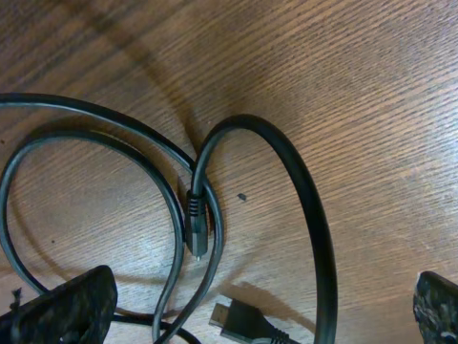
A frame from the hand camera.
Input: distance left right from fingers to the small plug near 197,228 (millimetres)? No need to be exact.
Output: Looks like 39 mm left.
Input: Would the hand remain short of the small plug near 197,228 following a 100 mm forward move along its axis?
Output: No
